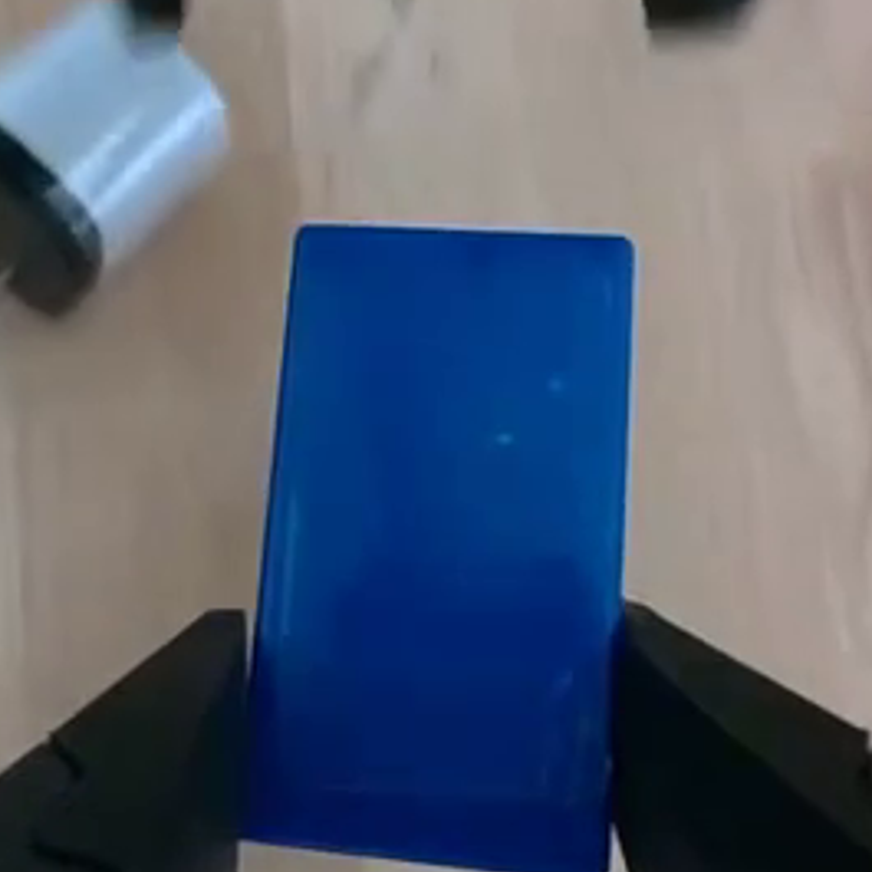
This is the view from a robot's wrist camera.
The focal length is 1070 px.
**Question:** Give the true size of the blue block along its longest axis. Answer in a sentence.
**Answer:** I'd say 5.9 cm.

**Question:** Quick check: the blue block wider than 6 cm? Return a boolean.
**Answer:** false

